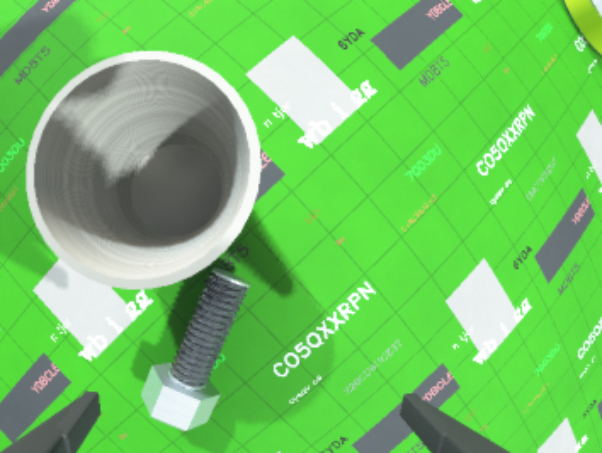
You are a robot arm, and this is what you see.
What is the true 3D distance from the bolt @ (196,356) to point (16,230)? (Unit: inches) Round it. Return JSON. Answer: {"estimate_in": 5}
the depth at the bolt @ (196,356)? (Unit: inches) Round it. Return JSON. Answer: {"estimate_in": 6}
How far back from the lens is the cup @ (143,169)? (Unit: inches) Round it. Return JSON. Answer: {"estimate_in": 7}
